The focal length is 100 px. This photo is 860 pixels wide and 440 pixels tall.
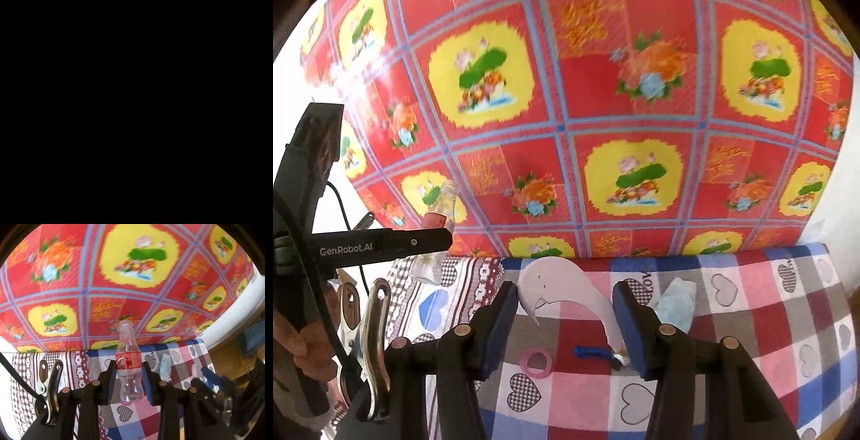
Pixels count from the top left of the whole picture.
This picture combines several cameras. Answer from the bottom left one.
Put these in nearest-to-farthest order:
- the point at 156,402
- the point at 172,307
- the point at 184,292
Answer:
1. the point at 156,402
2. the point at 184,292
3. the point at 172,307

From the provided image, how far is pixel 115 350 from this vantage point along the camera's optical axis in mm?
355

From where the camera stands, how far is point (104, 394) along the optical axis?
7.0 cm

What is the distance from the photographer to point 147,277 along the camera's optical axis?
14.7cm

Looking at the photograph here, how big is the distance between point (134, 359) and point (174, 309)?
20.4 cm

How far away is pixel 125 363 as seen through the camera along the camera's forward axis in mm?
107

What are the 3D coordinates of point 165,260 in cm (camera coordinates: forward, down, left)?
(12.0, -12.4, -6.1)

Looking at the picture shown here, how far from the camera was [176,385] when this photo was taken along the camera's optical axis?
0.36 m

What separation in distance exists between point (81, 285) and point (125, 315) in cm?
12.0

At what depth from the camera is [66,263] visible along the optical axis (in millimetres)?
88

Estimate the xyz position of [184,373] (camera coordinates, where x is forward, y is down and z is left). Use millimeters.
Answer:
(399, 168, -261)

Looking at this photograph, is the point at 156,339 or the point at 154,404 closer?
the point at 154,404

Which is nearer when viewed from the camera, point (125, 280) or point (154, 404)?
point (154, 404)

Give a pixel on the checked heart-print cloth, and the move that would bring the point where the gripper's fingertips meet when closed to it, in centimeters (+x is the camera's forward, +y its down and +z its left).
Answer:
(142, 420), offset (12.1, 23.8, -4.7)

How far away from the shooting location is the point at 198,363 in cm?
46.2

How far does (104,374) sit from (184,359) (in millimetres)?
465

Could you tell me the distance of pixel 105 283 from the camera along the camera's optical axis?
0.464 feet

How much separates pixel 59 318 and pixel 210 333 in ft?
2.80
